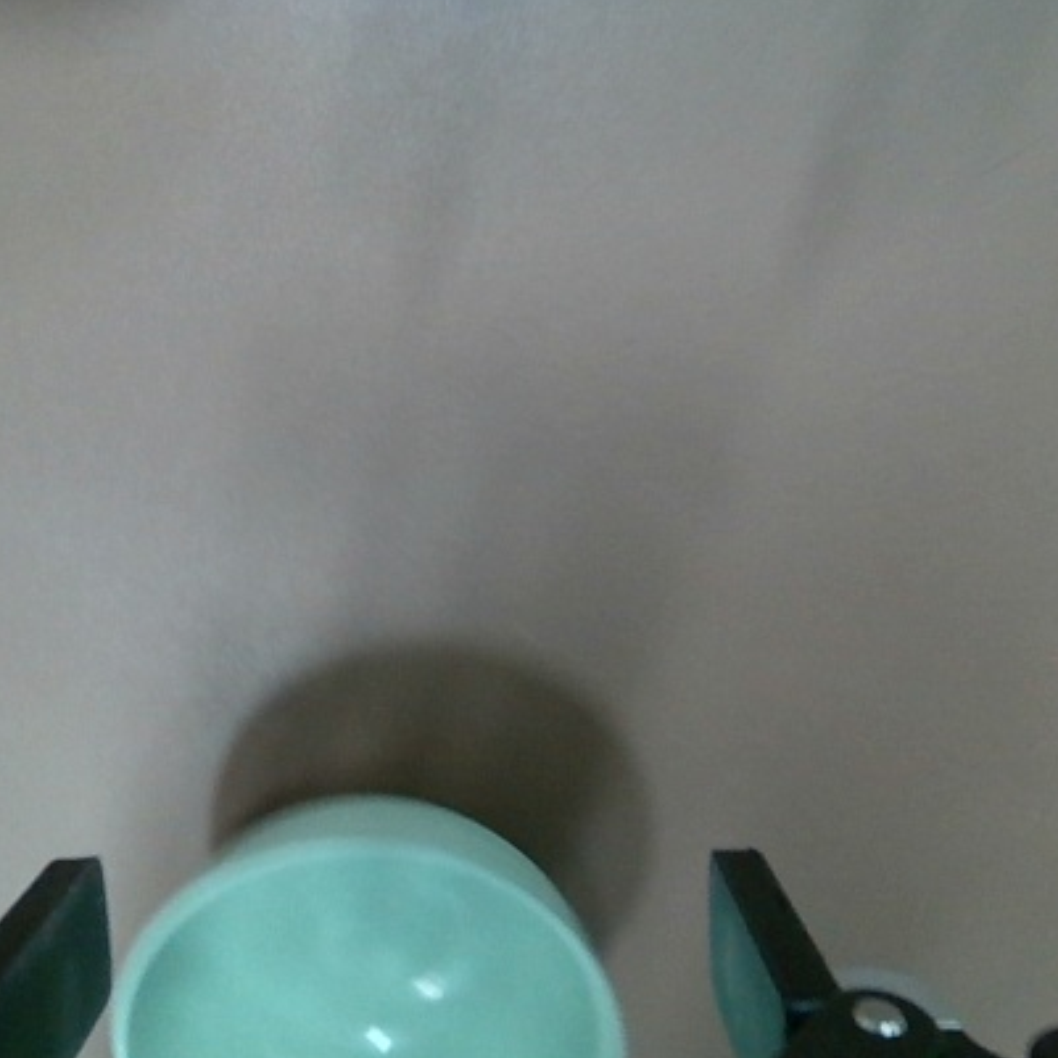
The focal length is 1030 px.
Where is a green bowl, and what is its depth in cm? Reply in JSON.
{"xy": [378, 966], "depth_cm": 29.8}
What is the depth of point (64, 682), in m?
0.299
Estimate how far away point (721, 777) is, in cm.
30.7
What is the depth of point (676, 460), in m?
0.278
